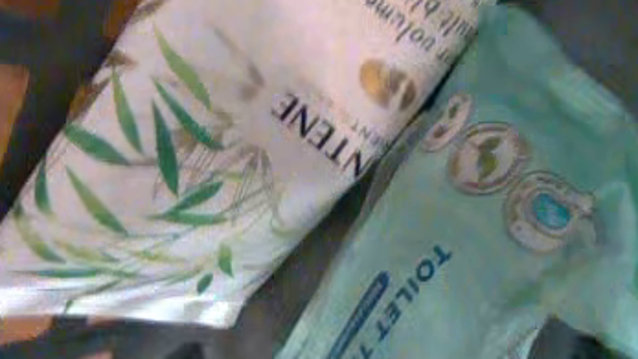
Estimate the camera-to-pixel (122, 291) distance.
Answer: Its depth is about 129 millimetres.
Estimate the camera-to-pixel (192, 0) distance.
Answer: Its depth is about 114 millimetres.
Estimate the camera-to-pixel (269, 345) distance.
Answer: Its depth is about 169 millimetres.
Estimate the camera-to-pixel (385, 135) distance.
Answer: Its depth is about 115 millimetres.
